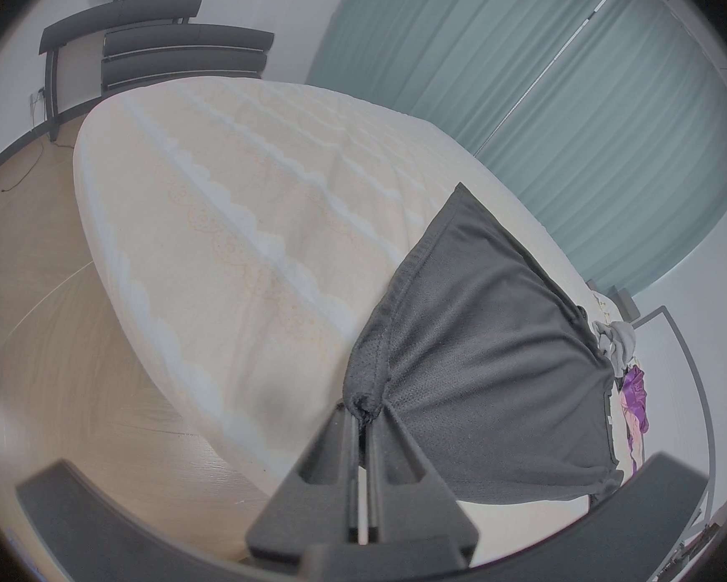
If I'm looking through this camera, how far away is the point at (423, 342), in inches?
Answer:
I'd say 5.0 inches.
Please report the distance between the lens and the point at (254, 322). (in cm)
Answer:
Estimated at 9.7 centimetres.
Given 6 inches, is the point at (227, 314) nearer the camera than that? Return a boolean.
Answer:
True
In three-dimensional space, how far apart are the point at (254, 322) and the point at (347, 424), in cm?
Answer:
6.3 centimetres or so.
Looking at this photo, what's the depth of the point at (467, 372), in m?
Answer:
Looks like 0.131 metres.
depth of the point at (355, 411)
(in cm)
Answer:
The depth is 7.6 centimetres.
